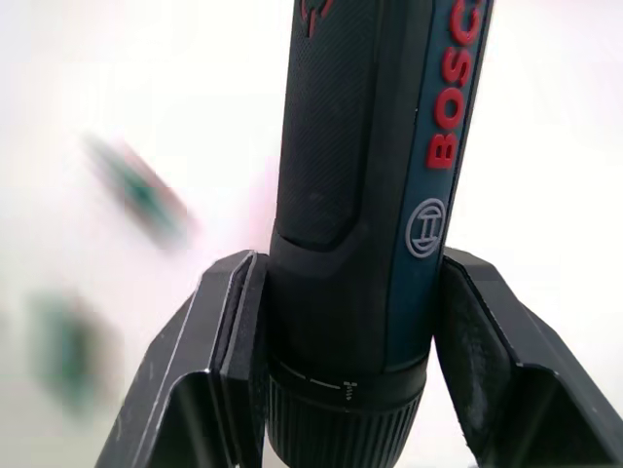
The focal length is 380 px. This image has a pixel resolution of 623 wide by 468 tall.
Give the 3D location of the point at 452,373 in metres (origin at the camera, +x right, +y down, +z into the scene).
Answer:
(0.028, 0.029, 0.077)

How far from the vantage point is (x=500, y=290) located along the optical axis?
0.230 feet

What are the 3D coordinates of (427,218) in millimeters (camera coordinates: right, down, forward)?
(21, -2, 69)

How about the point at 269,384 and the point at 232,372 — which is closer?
the point at 232,372

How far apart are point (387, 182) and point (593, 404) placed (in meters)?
0.044

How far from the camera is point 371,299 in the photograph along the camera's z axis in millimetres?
70

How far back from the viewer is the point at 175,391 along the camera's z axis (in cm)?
5.6

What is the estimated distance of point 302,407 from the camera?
0.081m

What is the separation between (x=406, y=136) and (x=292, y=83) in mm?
23

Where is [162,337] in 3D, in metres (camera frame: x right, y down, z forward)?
(-0.024, 0.017, 0.063)

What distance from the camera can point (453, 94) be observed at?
0.208 feet

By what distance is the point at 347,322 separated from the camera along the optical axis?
0.237 ft

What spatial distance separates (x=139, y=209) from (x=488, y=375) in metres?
0.158

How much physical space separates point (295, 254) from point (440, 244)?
2.8 centimetres

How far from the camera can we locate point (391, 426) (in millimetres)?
82

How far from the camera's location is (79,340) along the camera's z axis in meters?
0.164

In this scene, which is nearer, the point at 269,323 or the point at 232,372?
the point at 232,372

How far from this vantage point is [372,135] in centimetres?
6.3

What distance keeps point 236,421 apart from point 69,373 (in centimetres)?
13.6

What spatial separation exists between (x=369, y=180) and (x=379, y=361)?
0.035 metres

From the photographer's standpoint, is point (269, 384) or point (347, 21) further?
point (269, 384)
